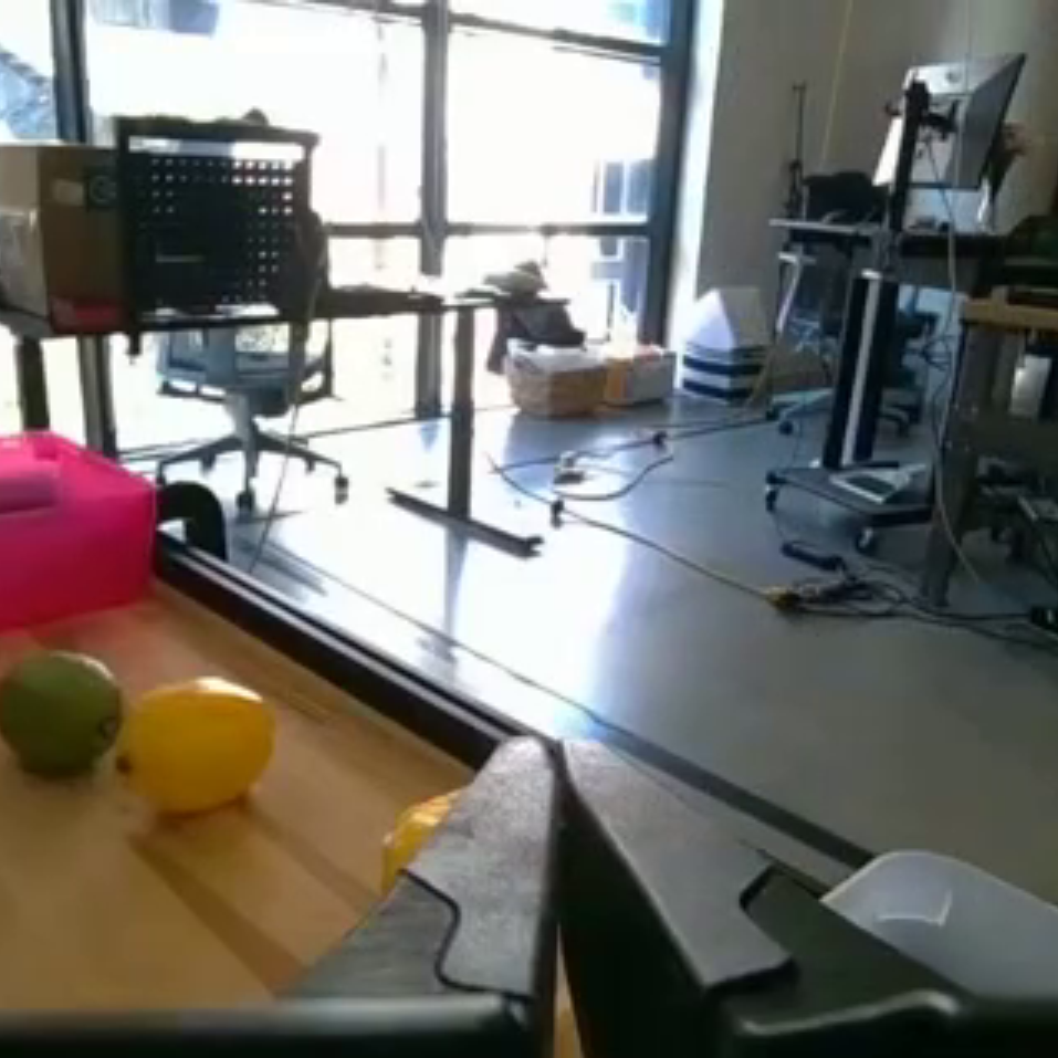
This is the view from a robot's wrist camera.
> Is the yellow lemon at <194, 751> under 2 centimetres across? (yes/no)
no
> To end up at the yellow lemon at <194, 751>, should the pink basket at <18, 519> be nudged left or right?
right
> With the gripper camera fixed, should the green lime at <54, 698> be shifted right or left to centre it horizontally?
right
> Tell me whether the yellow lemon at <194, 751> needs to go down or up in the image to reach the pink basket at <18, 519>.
up
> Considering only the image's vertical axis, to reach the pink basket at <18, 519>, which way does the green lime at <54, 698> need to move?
up
